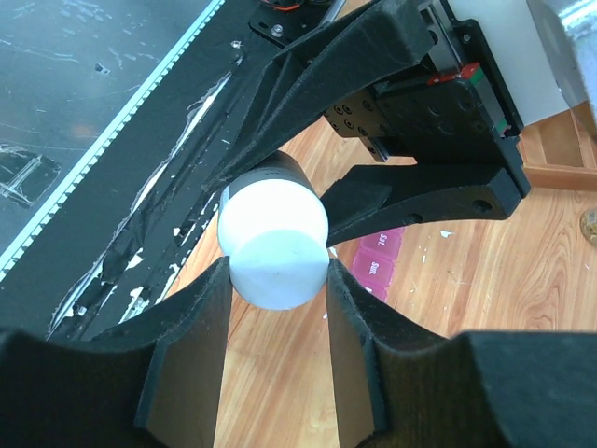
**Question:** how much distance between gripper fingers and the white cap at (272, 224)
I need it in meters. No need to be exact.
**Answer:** About 0.02 meters straight-line.

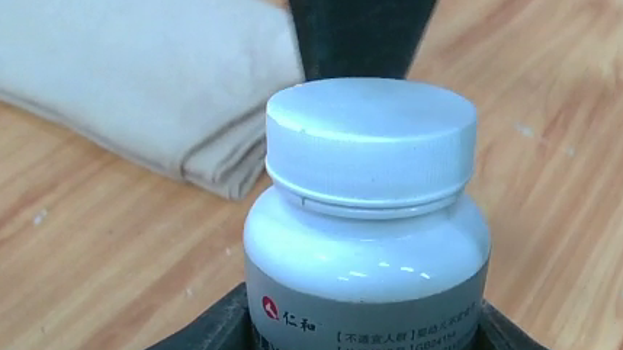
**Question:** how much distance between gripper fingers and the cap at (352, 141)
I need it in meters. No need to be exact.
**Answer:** About 0.07 meters straight-line.

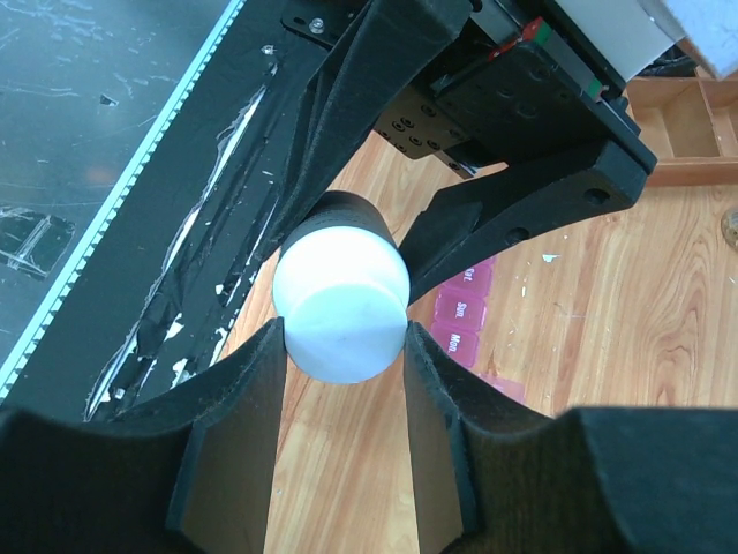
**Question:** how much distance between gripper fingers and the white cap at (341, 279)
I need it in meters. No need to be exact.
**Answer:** About 0.02 meters straight-line.

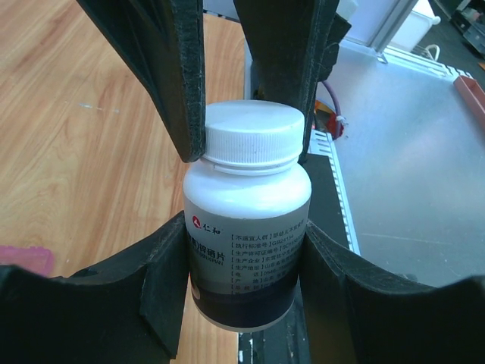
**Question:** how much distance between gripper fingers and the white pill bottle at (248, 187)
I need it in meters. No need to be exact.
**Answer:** About 0.06 meters straight-line.

